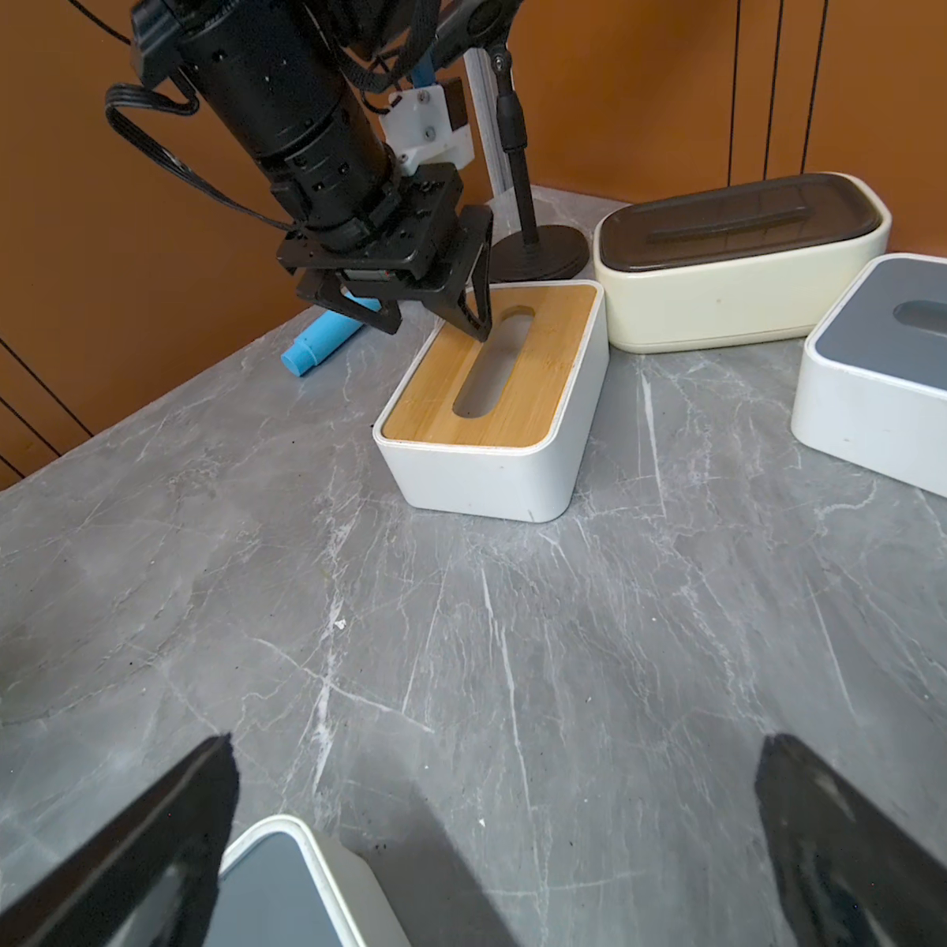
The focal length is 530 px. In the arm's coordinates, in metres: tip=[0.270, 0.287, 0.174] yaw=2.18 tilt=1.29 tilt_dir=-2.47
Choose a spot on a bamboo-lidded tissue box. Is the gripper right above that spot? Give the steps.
Bamboo-lidded tissue box: pixel (495, 385)
Where the gripper would land: (596, 931)
Error right in the picture: about -0.031 m
Error up in the picture: about 0.273 m
Picture right, in the arm's axes = (cos(yaw), sin(yaw)) = (cos(2.18), sin(2.18)) = (-0.572, 0.820)
Picture up, in the arm's axes = (-sin(yaw), cos(yaw)) = (-0.820, -0.572)
Move = error right * picture right + error up * picture up = -0.031 * (-0.572, 0.820) + 0.273 * (-0.820, -0.572) = (-0.206, -0.182) m
Goal = tip + move = (0.270, 0.287) + (-0.206, -0.182) = (0.064, 0.105) m
Length of the move = sqrt((-0.206)^2 + (-0.182)^2) = 0.275 m
Lined up (within 0.02 m)? 0.275 >= 0.02, so no
